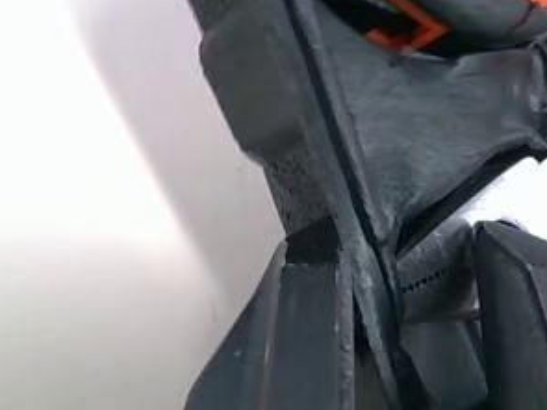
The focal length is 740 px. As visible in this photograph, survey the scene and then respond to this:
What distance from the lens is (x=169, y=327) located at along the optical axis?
127mm

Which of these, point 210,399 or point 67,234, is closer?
point 210,399

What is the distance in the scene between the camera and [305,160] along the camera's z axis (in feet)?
0.286

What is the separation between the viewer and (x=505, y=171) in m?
0.101

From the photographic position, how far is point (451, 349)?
0.096 metres

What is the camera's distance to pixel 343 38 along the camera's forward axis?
0.097 m

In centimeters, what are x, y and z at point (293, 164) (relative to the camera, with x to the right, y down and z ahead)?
(0.3, -0.5, 9.0)

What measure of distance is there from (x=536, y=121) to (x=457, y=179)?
0.058 feet

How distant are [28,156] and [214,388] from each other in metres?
0.088

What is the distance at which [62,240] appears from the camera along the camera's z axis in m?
0.133

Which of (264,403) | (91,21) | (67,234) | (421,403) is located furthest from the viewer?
(91,21)

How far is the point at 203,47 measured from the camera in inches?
3.74

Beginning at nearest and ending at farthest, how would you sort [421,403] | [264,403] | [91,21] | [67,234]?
[264,403] < [421,403] < [67,234] < [91,21]

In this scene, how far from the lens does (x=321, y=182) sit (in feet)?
0.283

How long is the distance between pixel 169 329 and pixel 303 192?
0.047 meters

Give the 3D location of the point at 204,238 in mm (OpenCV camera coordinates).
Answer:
(-13, 6, 141)

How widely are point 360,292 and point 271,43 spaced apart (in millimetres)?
30

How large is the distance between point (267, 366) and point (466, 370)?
0.130 ft

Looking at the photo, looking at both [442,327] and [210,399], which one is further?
[442,327]

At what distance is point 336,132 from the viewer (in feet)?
0.277

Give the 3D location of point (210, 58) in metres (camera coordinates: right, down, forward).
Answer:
(-0.008, -0.018, 0.094)

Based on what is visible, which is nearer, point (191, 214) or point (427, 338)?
point (427, 338)
